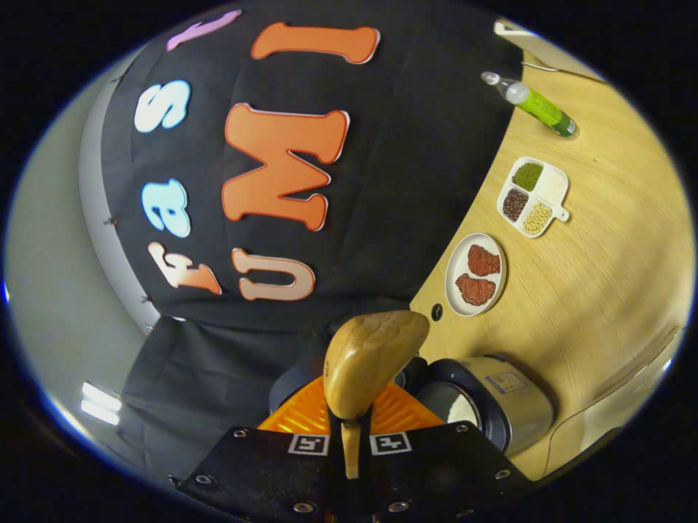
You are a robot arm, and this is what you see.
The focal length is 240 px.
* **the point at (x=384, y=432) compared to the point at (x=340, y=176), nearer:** the point at (x=384, y=432)
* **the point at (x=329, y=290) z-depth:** 884 millimetres
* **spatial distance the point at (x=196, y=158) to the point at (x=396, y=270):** 755 millimetres
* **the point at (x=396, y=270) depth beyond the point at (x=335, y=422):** 727 millimetres
